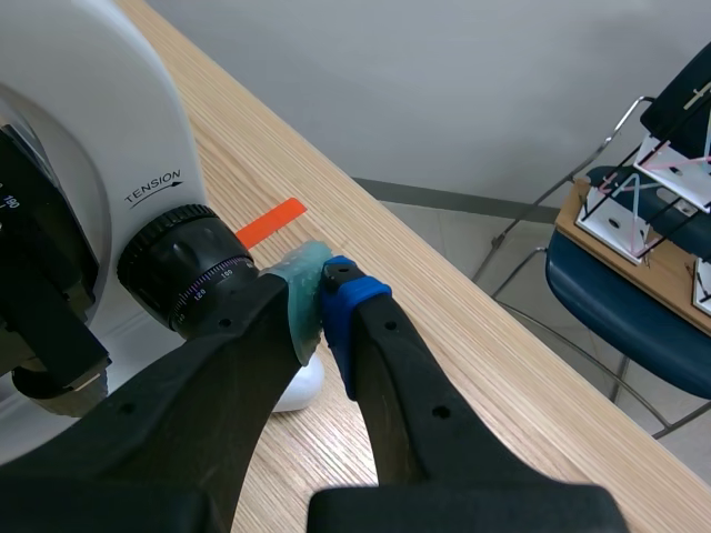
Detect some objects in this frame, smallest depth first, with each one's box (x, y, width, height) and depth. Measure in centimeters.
1. white plastic object: [0, 0, 323, 464]; 15.1 cm
2. white microscope: [0, 0, 217, 464]; 15.4 cm
3. wooden board: [118, 0, 593, 533]; 35.9 cm
4. orange tape strip: [236, 198, 71, 51]; 40.9 cm
5. white plastic object: [633, 134, 78, 79]; 82.1 cm
6. blue chair: [492, 231, 219, 208]; 84.2 cm
7. wooden board: [555, 181, 156, 154]; 91.0 cm
8. white plastic object: [575, 188, 74, 76]; 94.5 cm

